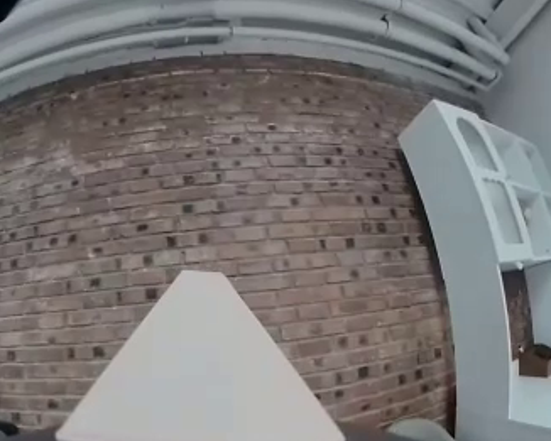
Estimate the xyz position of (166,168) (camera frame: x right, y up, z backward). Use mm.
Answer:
(-403, 216, -941)

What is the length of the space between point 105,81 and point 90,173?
57.3cm

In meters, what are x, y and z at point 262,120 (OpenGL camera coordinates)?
(-0.044, 0.437, -1.150)

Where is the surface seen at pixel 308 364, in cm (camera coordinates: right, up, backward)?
(12.9, -46.3, -77.3)

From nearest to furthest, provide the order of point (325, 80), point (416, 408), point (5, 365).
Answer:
point (5, 365)
point (416, 408)
point (325, 80)

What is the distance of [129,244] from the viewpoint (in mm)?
783

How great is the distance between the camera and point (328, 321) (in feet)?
2.79

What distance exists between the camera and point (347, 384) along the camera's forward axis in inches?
30.63

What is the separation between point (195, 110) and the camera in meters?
1.09

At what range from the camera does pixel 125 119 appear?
3.290 ft

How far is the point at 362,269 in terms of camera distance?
38.19 inches

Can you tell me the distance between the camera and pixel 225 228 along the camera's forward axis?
0.89 metres

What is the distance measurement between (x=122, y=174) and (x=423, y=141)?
4.018 feet

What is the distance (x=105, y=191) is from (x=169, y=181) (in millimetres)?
249

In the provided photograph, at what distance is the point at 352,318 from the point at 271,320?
301 millimetres

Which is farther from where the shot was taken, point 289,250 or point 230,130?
point 230,130

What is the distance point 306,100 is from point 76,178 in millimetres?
1084

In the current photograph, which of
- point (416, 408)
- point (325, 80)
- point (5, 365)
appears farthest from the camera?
point (325, 80)

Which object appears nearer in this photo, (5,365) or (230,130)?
(5,365)

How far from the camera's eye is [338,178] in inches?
43.91

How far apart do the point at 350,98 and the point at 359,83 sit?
18.4 centimetres

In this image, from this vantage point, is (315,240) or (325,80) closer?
(315,240)

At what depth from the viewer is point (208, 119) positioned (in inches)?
42.87
